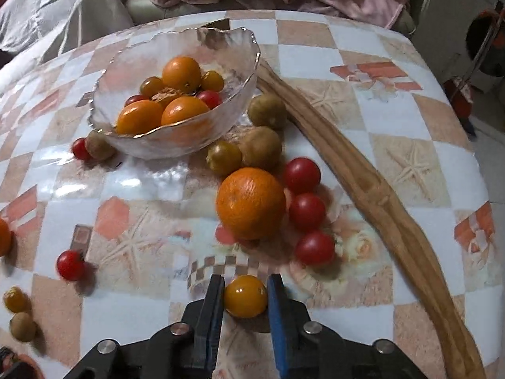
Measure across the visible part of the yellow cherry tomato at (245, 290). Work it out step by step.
Actual size ≈ 2.2 cm
Opposite edges: (245, 274), (245, 319)
Size in the image = 319 − 274 = 45 px
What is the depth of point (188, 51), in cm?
17.1
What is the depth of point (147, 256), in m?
0.14
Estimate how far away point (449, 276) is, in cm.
11.8
